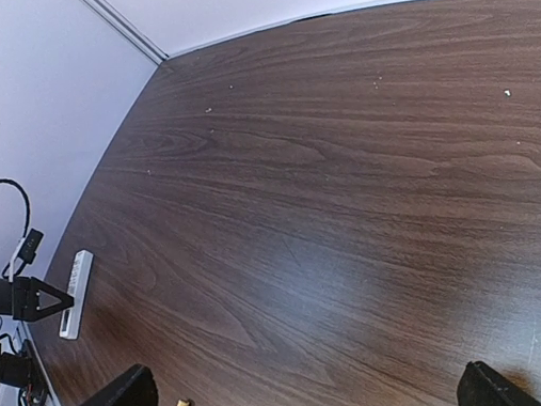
Given the spot at (448,181) and the spot at (191,237), the farther one from the lens is the spot at (191,237).
The distance from the camera to the spot at (281,378) is 26.6cm.
Out of the spot at (414,103) and the spot at (403,218), closest to the camera is the spot at (403,218).
The real-world distance between the spot at (191,237) and the spot at (281,378) is approximately 20.6cm.
The straight-line distance between the spot at (403,218) and the spot at (448,181) is 4.6cm.
The camera's distance to the spot at (460,88) comes out to 28.4cm.
From where the picture was taken, the spot at (413,312) is about 22.9cm away.
Taking depth into account, the spot at (413,312) and the spot at (414,103) are 19.0cm apart.
